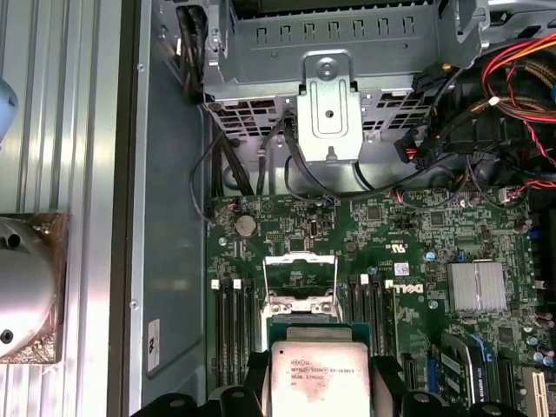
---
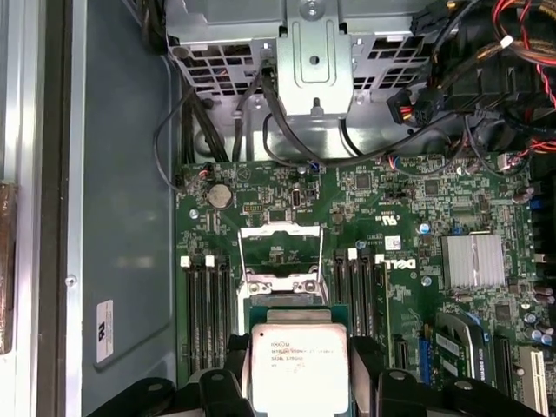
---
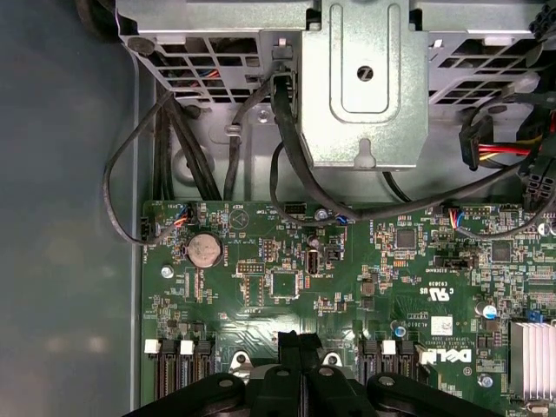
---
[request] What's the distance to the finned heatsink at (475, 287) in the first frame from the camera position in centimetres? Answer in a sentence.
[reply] The finned heatsink at (475, 287) in the first frame lies at roughly 30.2 centimetres from the camera.
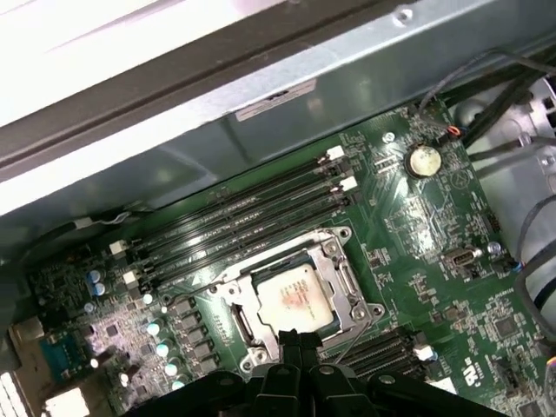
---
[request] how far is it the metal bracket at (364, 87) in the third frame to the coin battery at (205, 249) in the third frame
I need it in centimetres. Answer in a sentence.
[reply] Going straight from the metal bracket at (364, 87) in the third frame to the coin battery at (205, 249) in the third frame covers 12.8 centimetres.
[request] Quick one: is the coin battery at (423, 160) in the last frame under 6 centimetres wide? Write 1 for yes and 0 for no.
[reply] 1
